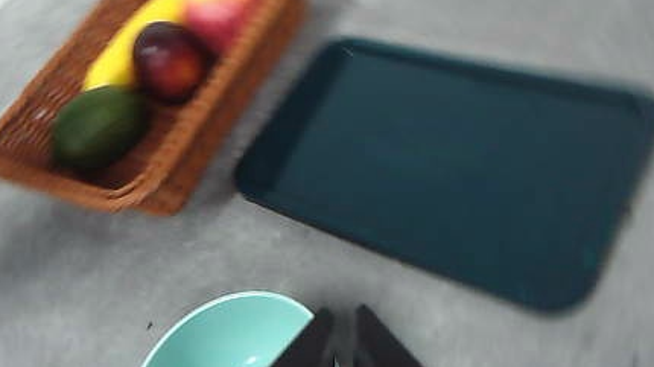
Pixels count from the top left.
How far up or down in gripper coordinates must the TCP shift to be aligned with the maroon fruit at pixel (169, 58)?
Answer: The gripper's vertical error to the maroon fruit at pixel (169, 58), expressed in its own frame, is 4.4 centimeters down.
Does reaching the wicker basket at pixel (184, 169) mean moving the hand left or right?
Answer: To reach the wicker basket at pixel (184, 169), the hand has to go left.
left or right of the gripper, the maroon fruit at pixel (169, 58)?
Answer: To bring the tool in line with the maroon fruit at pixel (169, 58), nudge it left.
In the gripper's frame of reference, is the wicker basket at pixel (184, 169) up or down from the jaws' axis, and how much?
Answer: The up/down move of the end effector in its own frame that lines it up with the wicker basket at pixel (184, 169) is 11.2 centimeters down.
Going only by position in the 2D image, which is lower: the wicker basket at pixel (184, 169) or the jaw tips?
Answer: The jaw tips are lower in the 2D image.
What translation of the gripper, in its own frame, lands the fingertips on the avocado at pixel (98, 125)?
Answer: In the end effector's frame, the offset from the fingertips to the avocado at pixel (98, 125) is 18.6 centimeters left, 9.0 centimeters down and 39.8 centimeters forward.
